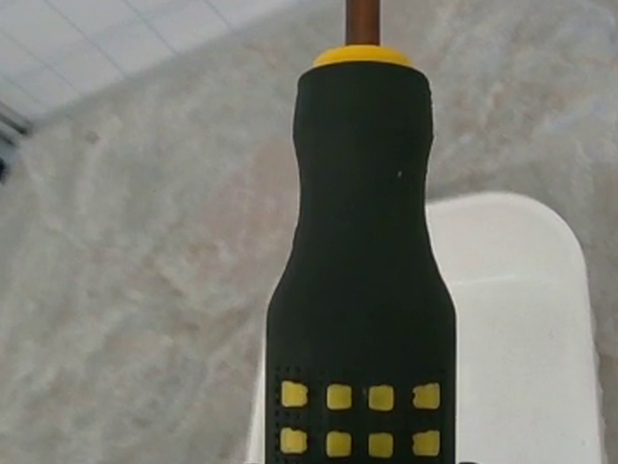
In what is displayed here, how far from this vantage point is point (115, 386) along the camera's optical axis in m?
0.509

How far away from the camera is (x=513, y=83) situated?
42.2cm

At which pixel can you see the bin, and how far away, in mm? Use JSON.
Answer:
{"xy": [532, 360], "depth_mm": 329}

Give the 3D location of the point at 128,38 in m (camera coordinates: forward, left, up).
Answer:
(0.707, 0.183, 0.196)

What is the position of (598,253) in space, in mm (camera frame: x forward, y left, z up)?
(339, -148, -11)

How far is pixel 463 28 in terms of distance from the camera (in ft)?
1.545

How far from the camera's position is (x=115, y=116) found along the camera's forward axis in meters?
0.700

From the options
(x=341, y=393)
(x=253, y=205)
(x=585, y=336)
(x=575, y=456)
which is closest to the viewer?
(x=341, y=393)

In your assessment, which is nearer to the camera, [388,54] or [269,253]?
[388,54]

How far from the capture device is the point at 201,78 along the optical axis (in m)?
0.639

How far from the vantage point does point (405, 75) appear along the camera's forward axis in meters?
0.088

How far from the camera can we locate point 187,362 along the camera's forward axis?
0.476 meters

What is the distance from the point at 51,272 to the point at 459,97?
40.6 cm

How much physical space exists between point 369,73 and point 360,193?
0.015m

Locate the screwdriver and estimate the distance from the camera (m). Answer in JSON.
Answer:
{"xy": [359, 326], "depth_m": 0.079}

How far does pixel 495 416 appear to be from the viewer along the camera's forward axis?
0.327 m

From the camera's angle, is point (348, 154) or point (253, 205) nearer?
point (348, 154)

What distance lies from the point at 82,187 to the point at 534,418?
501 millimetres

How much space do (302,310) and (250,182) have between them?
1.474 ft
